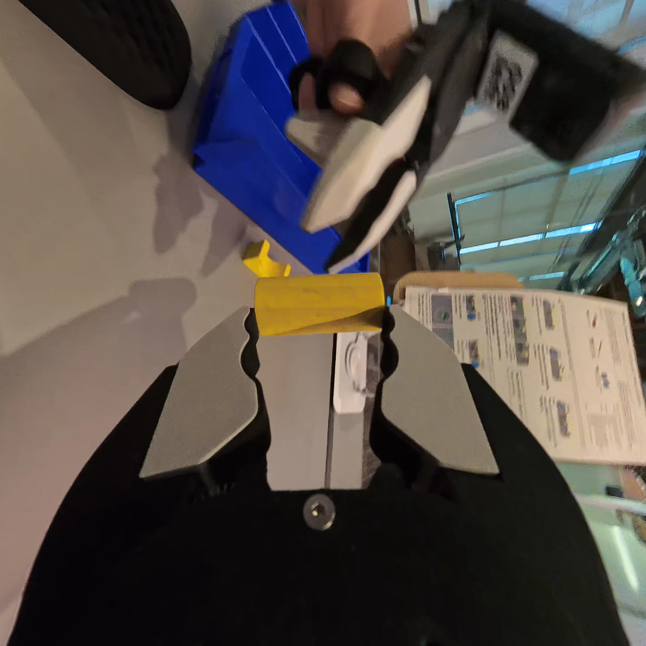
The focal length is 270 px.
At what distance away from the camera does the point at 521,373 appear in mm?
458

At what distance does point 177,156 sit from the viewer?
11.20 inches

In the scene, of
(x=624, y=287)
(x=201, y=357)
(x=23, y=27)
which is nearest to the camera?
(x=201, y=357)

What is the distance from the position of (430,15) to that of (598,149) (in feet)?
8.40

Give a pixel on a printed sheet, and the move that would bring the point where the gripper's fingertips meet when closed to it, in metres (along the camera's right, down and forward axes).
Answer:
[524, 366], offset (0.343, 0.081, 0.315)

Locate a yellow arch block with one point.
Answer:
[265, 262]

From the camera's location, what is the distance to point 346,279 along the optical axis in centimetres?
13.0

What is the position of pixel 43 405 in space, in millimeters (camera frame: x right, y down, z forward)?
(-192, 57, 187)

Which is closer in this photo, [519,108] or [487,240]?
[519,108]

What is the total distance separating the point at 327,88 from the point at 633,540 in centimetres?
474.9

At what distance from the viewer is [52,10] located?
0.20m

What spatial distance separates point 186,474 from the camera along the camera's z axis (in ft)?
0.20

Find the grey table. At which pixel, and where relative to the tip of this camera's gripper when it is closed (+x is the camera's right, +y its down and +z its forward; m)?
(87, 210), offset (-0.185, -0.083, 0.070)

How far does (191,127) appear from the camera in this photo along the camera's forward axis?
0.993ft

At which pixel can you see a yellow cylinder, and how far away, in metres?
[314, 306], 0.126 metres

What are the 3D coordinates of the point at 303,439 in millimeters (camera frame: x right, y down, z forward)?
(-32, 192, 447)

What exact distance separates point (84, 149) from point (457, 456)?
318 millimetres

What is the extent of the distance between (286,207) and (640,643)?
15.487ft

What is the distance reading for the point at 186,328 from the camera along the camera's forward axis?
28.1 centimetres

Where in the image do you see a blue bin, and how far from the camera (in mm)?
[251, 140], 243 mm

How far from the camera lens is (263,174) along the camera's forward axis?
282 mm

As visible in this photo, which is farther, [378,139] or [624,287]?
[624,287]
